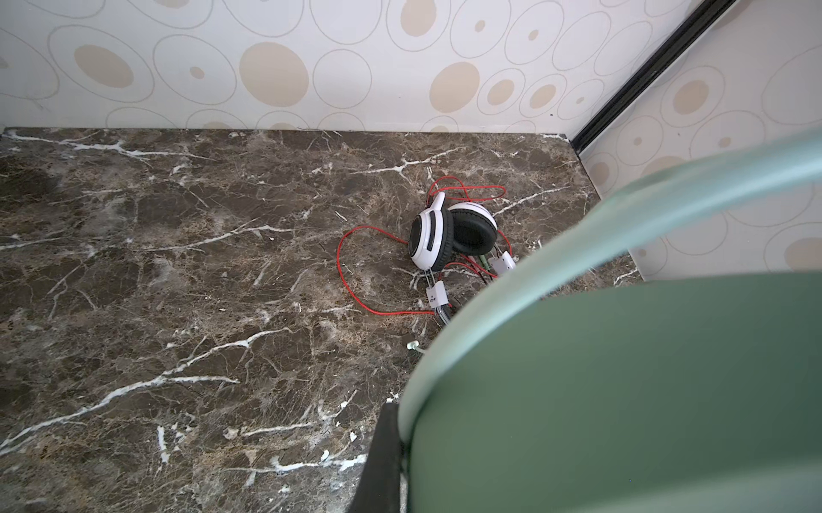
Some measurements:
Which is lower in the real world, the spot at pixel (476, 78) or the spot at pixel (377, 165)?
The spot at pixel (377, 165).
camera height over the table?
17.8 in.
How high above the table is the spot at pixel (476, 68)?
5.4 in.
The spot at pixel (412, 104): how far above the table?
2.2 in.
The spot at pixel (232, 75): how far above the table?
3.6 in.
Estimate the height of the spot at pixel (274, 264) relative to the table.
0.0 in.
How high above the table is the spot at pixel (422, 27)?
7.5 in.
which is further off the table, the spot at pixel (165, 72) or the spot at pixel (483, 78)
The spot at pixel (483, 78).
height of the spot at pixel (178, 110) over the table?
1.1 in.
